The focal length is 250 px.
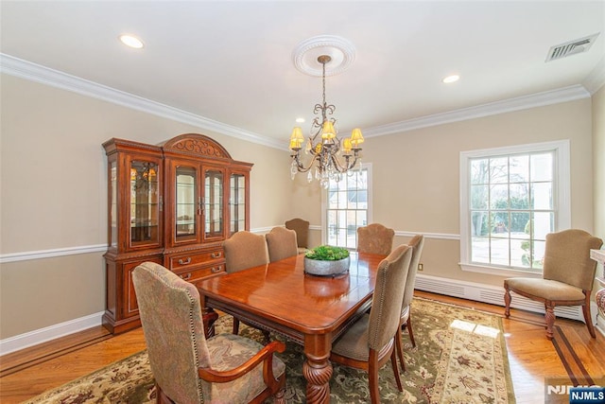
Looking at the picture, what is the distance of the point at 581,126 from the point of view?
281cm

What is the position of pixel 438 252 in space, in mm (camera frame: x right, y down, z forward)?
(2044, 755, 3693)

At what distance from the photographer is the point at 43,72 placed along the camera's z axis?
2355 millimetres

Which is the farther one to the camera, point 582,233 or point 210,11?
point 582,233

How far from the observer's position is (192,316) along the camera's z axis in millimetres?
1021

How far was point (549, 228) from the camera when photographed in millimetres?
3025

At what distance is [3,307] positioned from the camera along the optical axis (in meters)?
2.21

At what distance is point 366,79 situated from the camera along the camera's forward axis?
2.57 metres

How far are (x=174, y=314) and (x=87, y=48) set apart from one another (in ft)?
7.83

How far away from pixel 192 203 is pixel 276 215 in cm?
197

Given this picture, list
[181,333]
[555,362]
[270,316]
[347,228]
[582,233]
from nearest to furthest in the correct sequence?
[181,333]
[270,316]
[555,362]
[582,233]
[347,228]

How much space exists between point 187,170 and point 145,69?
1.20 meters

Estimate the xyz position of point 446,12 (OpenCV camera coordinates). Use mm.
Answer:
(984, -1290, 1673)

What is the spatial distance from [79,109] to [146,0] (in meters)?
1.76

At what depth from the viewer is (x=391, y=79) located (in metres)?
2.55

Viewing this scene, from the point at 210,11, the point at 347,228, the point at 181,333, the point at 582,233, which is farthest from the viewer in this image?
the point at 347,228

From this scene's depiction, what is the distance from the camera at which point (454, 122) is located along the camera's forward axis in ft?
11.7

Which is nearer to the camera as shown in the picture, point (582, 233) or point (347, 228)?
point (582, 233)

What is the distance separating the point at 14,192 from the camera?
2.25m

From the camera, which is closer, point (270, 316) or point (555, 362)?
point (270, 316)

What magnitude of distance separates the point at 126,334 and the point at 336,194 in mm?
3691

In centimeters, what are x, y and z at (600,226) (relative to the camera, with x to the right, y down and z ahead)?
(314, 26, 258)

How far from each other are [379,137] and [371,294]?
3.20 metres
